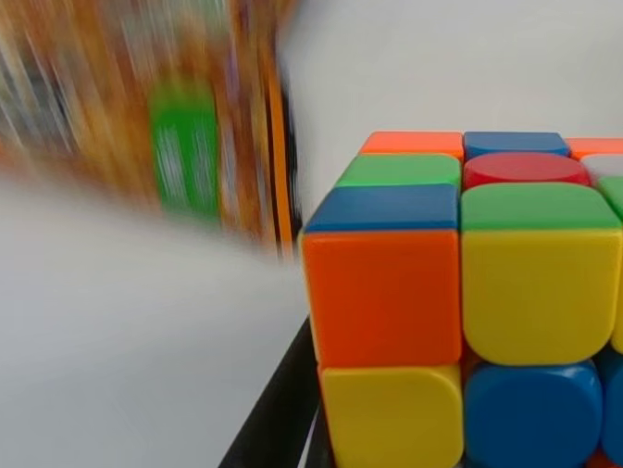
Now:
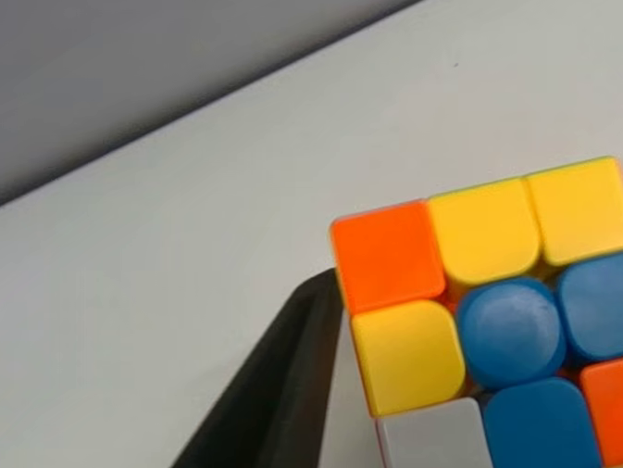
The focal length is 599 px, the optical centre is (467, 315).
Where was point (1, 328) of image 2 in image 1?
out of view
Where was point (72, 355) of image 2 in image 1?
out of view
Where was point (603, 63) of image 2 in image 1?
out of view
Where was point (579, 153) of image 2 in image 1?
out of view
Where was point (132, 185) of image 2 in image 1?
out of view
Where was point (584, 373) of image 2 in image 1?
moved
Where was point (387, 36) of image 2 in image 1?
out of view
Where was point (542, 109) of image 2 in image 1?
out of view
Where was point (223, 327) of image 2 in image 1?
out of view
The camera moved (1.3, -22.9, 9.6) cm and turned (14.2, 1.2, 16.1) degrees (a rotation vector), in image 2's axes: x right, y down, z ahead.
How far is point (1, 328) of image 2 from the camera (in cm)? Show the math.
Same point in image 1: out of view, so can't triangulate
Estimated depth ≈ 17.1 cm
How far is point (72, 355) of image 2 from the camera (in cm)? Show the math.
Same point in image 1: out of view, so can't triangulate
Estimated depth ≈ 17.0 cm
